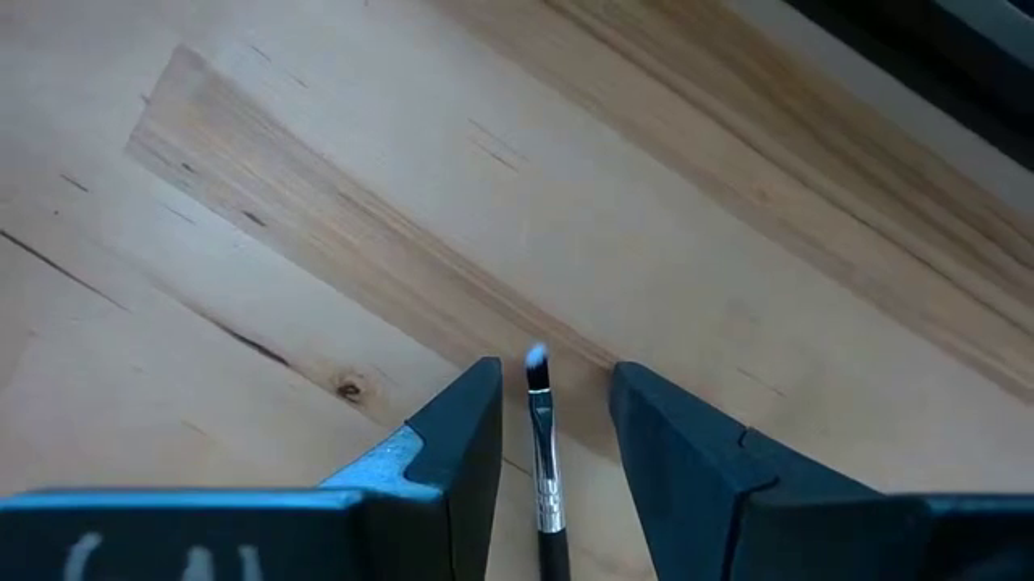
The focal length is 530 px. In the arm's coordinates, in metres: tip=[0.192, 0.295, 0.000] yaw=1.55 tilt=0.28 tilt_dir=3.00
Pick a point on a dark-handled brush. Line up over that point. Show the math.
Dark-handled brush: at (543, 460)
Where the gripper would land: (569, 387)
Error right in the picture ≈ -0.006 m
Error up in the picture ≈ -0.014 m
Picture right, in the arm's axes = (cos(yaw), sin(yaw)) = (cos(1.55), sin(1.55)) = (0.021, 1.000)
Picture up, in the arm's axes = (-sin(yaw), cos(yaw)) = (-1.000, 0.021)
Move = error right × picture right + error up × picture up = -0.006 × (0.021, 1.000) + (-0.014) × (-1.000, 0.021) = (0.014, -0.006) m
New position = tip + move = (0.192, 0.295) + (0.014, -0.006) = (0.206, 0.289) m
Length of the move = √(0.014² + (-0.006)²) = 0.015 m
Lined up before moving (within 0.02 m)? 0.015 < 0.02, so yes
